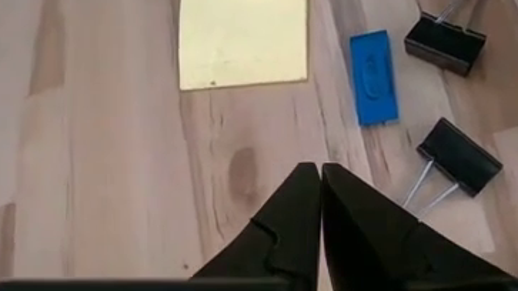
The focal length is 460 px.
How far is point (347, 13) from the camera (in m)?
0.250
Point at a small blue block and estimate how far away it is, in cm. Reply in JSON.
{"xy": [368, 44], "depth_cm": 23.5}
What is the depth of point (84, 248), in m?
0.261
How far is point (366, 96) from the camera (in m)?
0.227
